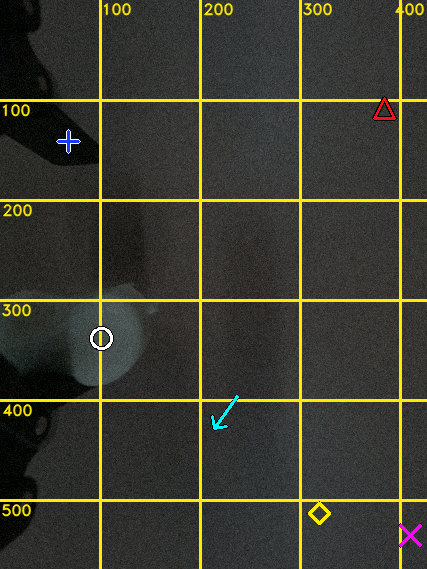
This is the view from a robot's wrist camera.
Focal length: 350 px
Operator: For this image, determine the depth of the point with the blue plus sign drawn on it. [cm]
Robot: 12.9 centimetres.
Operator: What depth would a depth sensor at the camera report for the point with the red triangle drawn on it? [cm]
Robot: 17.7 centimetres.
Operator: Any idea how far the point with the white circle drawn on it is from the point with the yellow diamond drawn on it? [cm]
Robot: 17.4 centimetres.
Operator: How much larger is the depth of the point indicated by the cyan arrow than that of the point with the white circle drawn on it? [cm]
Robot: 7.8 centimetres.
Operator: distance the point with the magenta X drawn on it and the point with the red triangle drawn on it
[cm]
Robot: 23.9 centimetres.
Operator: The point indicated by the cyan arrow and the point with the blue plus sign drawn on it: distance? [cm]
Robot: 17.2 centimetres.
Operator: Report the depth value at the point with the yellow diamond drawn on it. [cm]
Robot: 20.5 centimetres.
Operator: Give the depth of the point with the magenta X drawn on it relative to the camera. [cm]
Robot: 19.8 centimetres.
